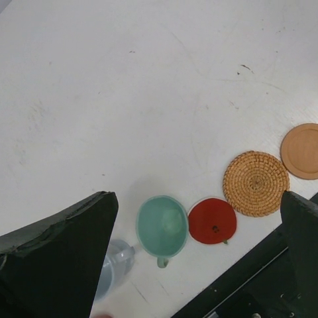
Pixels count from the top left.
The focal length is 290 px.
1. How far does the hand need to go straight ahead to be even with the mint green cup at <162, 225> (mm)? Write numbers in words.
one hundred fifty-four millimetres
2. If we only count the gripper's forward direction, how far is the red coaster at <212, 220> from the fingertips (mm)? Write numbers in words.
one hundred fifty-five millimetres
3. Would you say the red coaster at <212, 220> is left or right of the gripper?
right
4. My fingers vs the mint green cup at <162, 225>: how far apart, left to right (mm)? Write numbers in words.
sixty-three millimetres left
